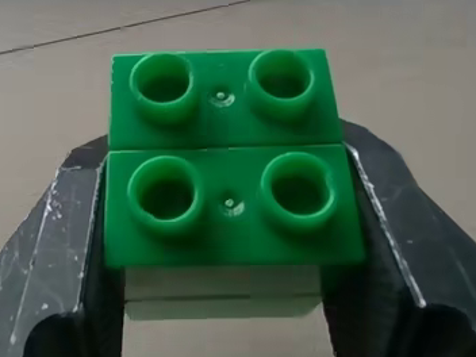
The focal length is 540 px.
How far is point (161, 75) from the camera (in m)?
0.080
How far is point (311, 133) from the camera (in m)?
0.075
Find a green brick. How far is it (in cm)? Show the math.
Location: (219, 99)
Edges: (111, 102), (333, 96)
Span in the image = sqrt((333 - 111)**2 + (102 - 96)**2) = 222 px
True span ~ 3.2 cm
Depth = focal length * true span / span in the image = 540 * 3.2 / 222 = 7.8 cm
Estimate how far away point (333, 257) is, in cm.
6.6
